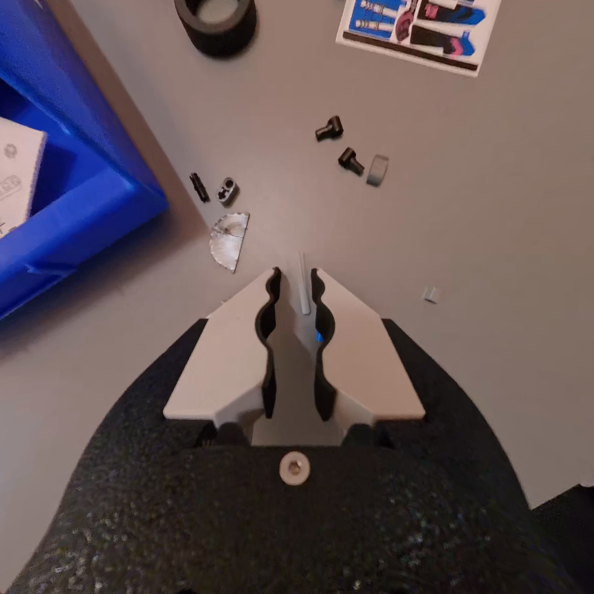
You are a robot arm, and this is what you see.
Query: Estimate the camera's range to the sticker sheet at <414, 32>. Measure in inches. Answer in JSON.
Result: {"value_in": 5.7}
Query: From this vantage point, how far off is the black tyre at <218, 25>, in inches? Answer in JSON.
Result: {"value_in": 5.2}
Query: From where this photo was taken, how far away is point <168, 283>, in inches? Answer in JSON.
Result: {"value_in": 6.3}
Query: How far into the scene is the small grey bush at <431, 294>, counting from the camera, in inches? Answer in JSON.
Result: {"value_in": 6.0}
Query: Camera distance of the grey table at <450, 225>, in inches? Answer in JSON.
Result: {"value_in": 6.0}
